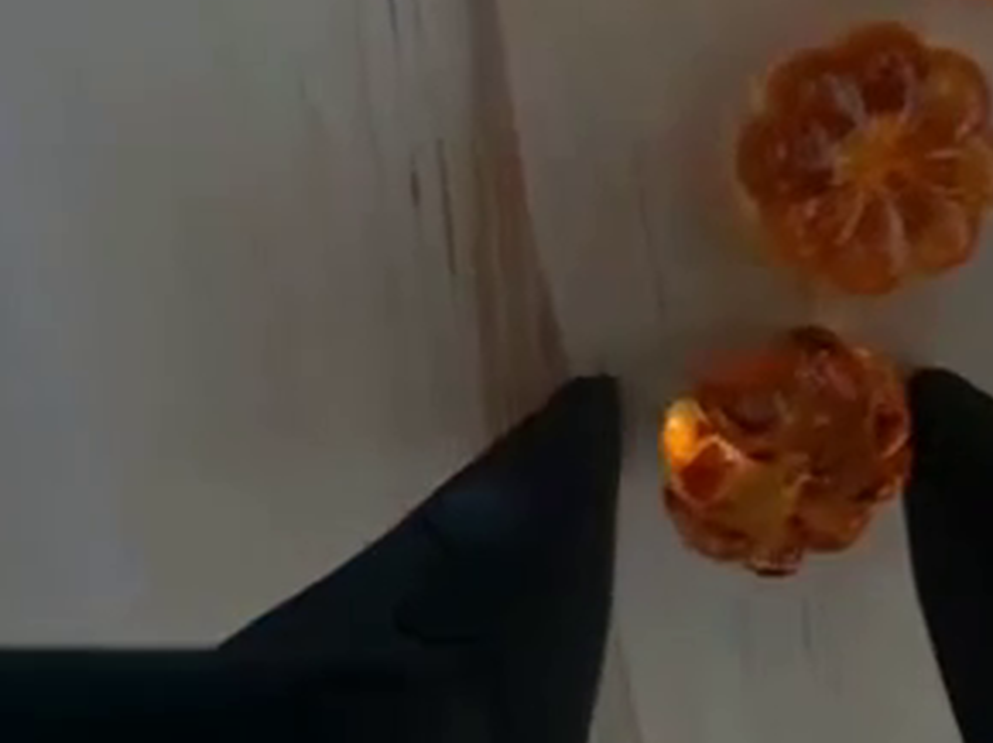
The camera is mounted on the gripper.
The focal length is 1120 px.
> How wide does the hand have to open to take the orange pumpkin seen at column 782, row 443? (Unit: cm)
Looks like 2.2 centimetres.
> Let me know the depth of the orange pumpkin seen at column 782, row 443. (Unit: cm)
The orange pumpkin seen at column 782, row 443 sits about 9.1 centimetres away.
